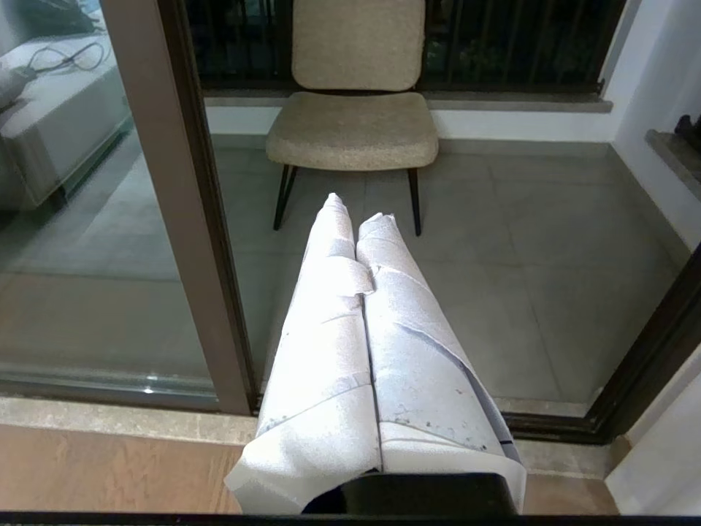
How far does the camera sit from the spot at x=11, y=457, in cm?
Around 112.5 cm.
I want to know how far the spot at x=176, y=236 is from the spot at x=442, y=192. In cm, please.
Around 145.6 cm.
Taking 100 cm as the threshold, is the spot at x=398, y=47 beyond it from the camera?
Yes.
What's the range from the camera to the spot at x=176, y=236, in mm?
Around 841 mm.
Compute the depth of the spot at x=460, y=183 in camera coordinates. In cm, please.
Around 213.5 cm.
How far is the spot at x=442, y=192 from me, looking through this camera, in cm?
Around 208.6 cm.
